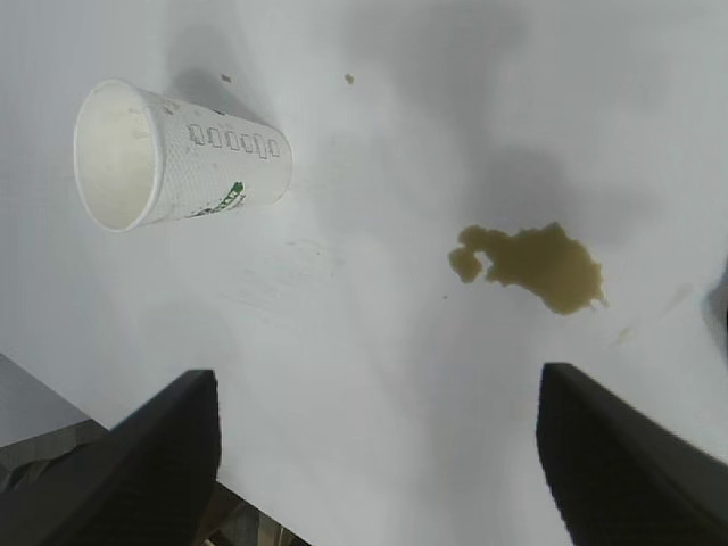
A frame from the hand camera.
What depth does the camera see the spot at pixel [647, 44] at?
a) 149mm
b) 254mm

b) 254mm

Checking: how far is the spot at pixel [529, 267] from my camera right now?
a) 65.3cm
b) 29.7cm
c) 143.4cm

b) 29.7cm

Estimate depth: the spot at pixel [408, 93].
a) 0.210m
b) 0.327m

b) 0.327m

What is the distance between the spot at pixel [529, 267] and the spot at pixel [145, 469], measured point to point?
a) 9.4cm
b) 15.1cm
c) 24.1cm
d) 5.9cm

c) 24.1cm

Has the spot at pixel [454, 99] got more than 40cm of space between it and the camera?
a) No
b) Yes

a) No

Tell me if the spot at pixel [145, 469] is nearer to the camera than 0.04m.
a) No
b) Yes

a) No

